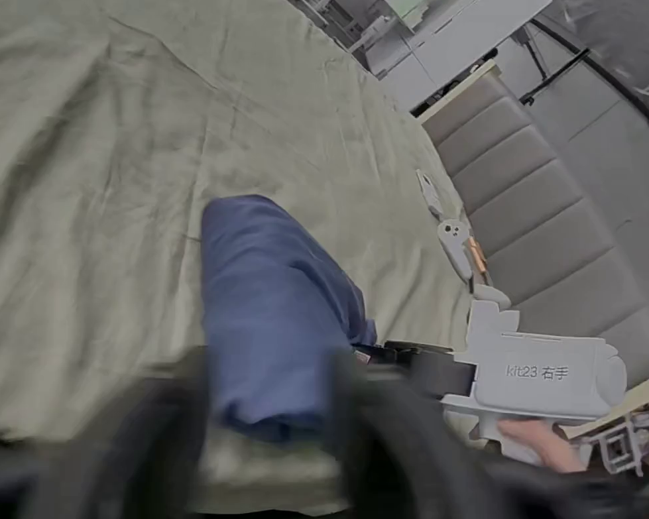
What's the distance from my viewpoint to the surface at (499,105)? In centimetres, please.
111.4cm.
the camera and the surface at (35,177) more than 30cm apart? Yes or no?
No.
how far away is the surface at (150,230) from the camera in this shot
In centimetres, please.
23.4cm.
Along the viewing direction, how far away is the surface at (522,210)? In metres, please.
0.961m.
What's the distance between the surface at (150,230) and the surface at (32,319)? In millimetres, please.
104mm.
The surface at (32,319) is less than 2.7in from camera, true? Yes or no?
No.
